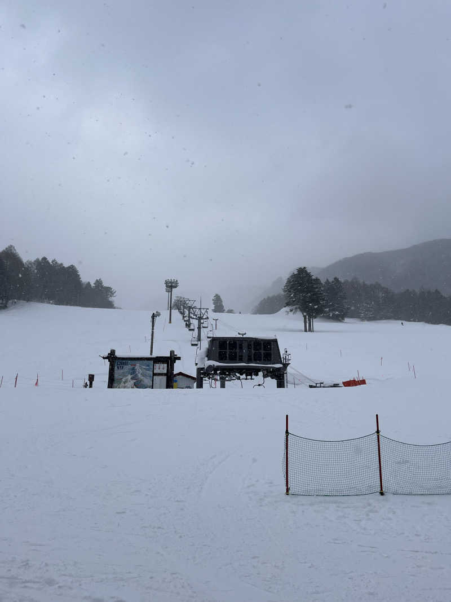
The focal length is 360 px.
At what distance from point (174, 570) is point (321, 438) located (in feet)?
30.8

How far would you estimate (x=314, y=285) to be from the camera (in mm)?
74875

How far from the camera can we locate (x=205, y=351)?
1336 inches

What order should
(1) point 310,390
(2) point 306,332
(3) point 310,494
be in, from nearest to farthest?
(3) point 310,494 → (1) point 310,390 → (2) point 306,332

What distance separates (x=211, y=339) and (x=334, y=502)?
80.8 feet

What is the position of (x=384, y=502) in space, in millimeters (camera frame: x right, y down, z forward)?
(3777, 4803, 8625)

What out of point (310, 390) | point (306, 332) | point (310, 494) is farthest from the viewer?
point (306, 332)

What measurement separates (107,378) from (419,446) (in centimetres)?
2905

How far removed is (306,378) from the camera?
35.1 metres

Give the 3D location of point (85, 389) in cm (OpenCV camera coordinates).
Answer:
(-904, 568, 2339)

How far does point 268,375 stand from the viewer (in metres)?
32.0

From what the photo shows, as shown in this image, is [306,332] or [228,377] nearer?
[228,377]

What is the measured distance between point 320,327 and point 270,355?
47095 millimetres

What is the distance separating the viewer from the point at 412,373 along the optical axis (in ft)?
119

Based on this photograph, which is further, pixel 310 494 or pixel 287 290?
pixel 287 290

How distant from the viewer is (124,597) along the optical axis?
194 inches

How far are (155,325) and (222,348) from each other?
131ft

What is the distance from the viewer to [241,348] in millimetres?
32969

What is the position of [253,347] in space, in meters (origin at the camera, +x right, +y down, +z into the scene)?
(2.59, 4.26, 33.00)

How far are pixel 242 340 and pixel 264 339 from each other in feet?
6.65

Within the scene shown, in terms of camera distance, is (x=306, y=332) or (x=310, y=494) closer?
(x=310, y=494)

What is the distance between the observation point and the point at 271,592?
5.24 meters

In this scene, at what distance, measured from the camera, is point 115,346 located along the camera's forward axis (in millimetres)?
50406
